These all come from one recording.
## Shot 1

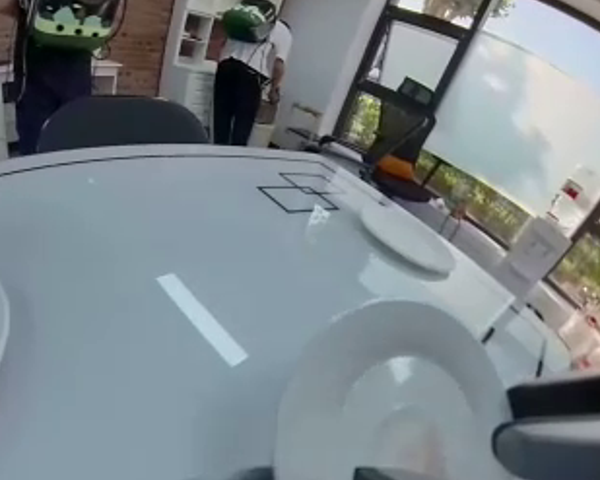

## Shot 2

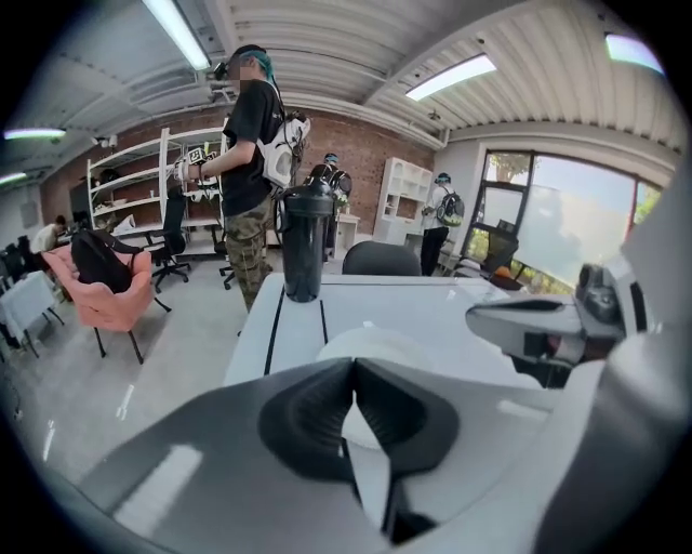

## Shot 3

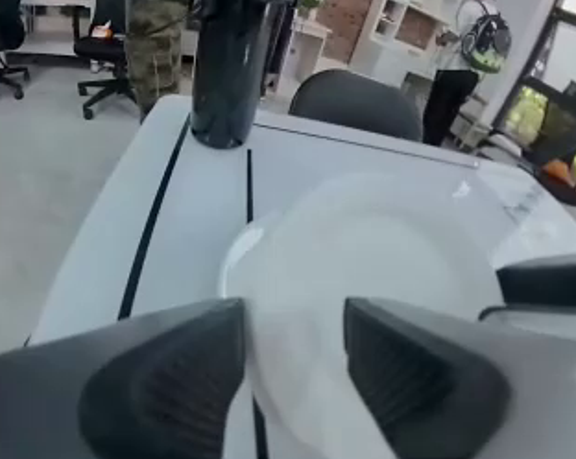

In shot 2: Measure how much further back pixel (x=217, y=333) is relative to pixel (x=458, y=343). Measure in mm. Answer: around 800 mm
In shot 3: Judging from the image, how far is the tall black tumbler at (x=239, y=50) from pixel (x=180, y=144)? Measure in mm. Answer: around 123 mm
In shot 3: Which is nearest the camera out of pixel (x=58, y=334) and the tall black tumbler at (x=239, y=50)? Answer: pixel (x=58, y=334)
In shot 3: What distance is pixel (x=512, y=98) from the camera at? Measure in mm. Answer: around 2438 mm
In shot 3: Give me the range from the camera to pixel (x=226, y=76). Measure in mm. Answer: around 225 mm
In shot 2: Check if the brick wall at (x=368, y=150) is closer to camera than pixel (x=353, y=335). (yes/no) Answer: no
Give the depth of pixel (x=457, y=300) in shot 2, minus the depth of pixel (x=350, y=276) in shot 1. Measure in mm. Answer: 117 mm
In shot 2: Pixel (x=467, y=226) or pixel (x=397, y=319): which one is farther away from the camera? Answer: pixel (x=467, y=226)
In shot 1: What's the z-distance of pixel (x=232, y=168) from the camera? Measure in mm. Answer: around 423 mm
